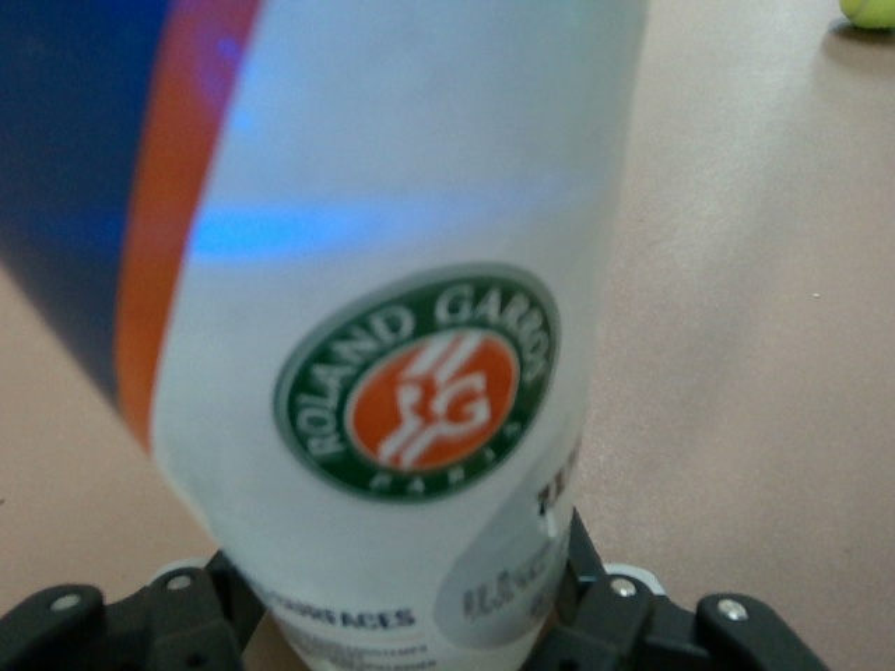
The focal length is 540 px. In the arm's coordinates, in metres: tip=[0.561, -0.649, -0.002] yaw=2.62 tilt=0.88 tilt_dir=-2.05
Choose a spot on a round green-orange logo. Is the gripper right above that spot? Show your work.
Round green-orange logo: pixel (411, 394)
Where the gripper would land: (417, 546)
Error right in the image ≈ 0.012 m
Error up in the image ≈ -0.028 m (measured parallel to the ground, though from here the point appears above the landing spot)
Image right, in the arm's axes = (cos(yaw), sin(yaw)) = (cos(2.62), sin(2.62)) = (-0.867, 0.498)
Image up, in the arm's axes = (-sin(yaw), cos(yaw)) = (-0.498, -0.867)
Move = error right * image right + error up * image up = 0.012 * (-0.867, 0.498) + (-0.028) * (-0.498, -0.867) = (0.004, 0.030) m
Goal = tip + move = (0.561, -0.649) + (0.004, 0.030) = (0.565, -0.619) m
Distance to move = sqrt(0.004^2 + 0.030^2) = 0.030 m
Lined up (within 0.02 m)? 0.030 >= 0.02, so no
